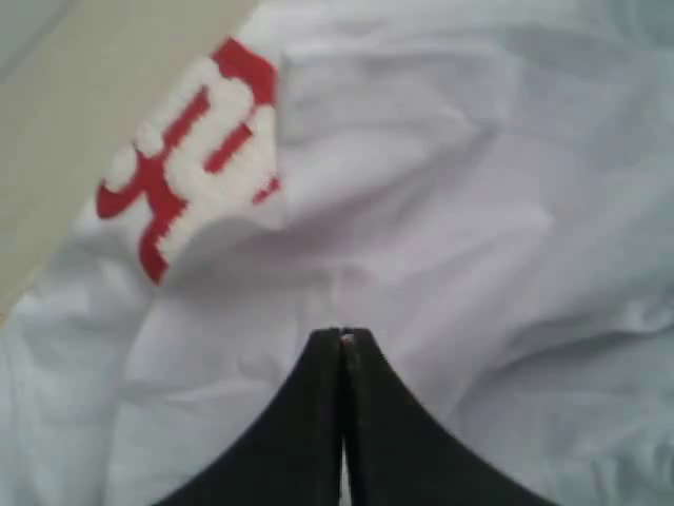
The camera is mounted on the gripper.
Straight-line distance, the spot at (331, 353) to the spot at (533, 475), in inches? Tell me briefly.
Close to 4.0 in.

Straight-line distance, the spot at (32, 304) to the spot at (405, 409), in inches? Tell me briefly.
Close to 9.9 in.

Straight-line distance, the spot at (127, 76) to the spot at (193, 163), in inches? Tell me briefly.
Close to 4.8 in.

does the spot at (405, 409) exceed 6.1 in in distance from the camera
No

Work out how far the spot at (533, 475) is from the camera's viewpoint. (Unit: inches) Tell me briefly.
Looks like 6.4 in.

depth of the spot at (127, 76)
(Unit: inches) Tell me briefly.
11.1 in from the camera.

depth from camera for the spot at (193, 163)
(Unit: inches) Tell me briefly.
About 7.5 in.

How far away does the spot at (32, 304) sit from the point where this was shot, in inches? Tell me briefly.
About 10.6 in from the camera.

